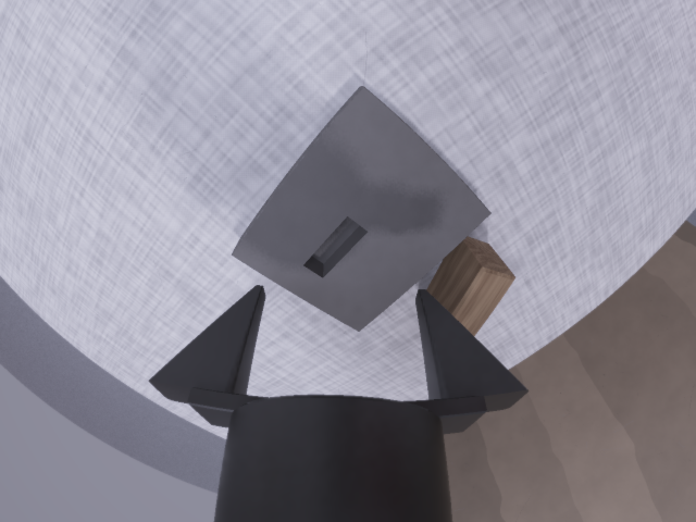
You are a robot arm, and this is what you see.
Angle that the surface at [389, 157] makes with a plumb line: 90 deg
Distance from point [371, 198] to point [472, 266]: 6 cm
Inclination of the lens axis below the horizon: 57 deg
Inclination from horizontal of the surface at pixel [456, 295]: 89 deg
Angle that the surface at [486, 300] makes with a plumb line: 90 deg
